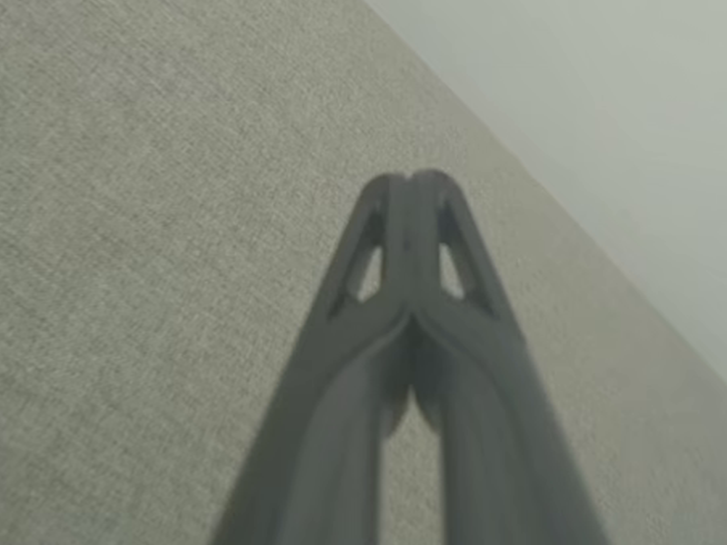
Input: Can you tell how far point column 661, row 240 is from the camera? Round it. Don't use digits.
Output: twenty-nine inches
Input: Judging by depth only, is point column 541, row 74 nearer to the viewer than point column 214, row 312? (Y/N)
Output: N
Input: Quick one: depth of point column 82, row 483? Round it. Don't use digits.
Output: seven inches
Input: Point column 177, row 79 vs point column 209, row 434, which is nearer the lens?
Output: point column 209, row 434
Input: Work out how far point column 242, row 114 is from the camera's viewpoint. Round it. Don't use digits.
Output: eleven inches
